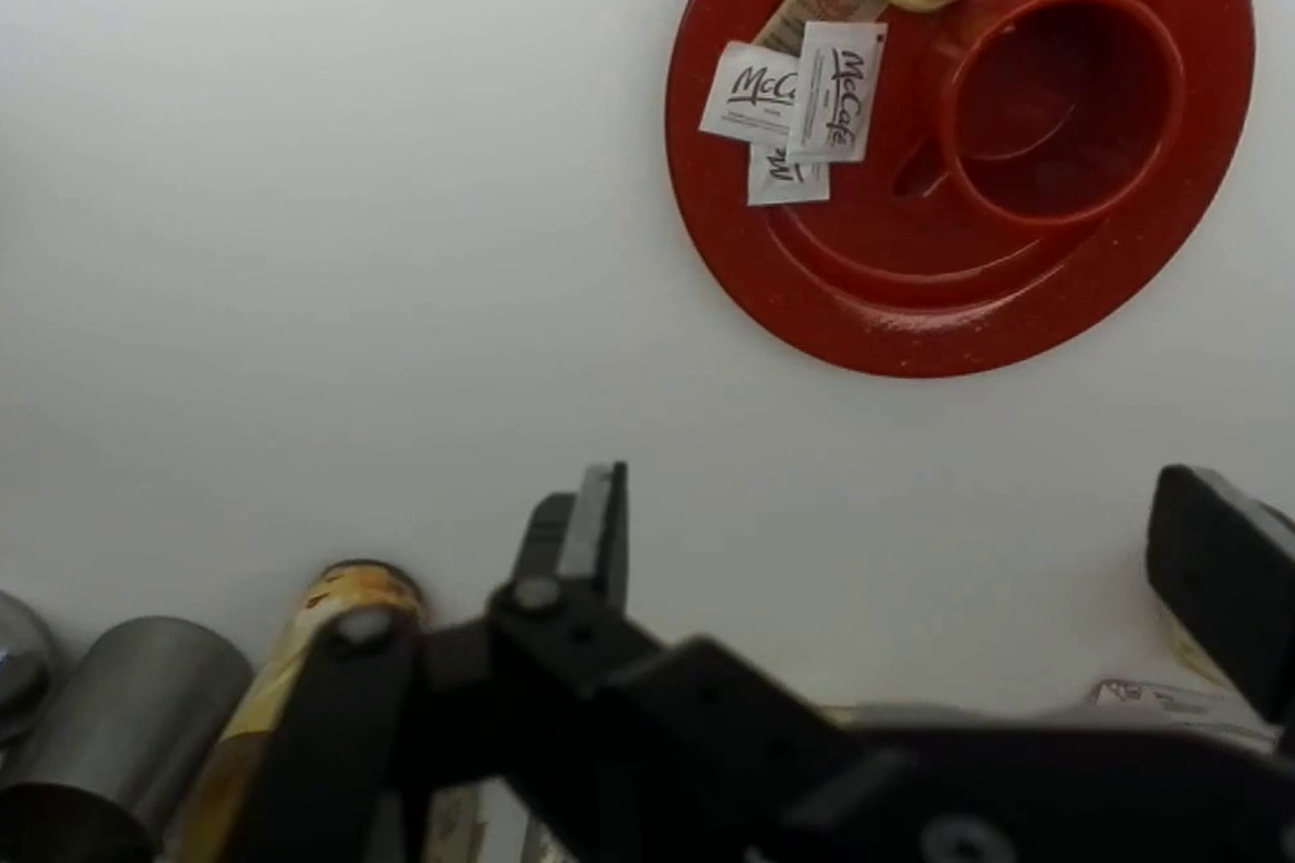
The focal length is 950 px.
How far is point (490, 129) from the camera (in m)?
0.46
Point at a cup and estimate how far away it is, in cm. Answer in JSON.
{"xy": [1052, 59], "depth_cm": 43.8}
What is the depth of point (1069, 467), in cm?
54.1
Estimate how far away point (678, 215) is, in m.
0.48
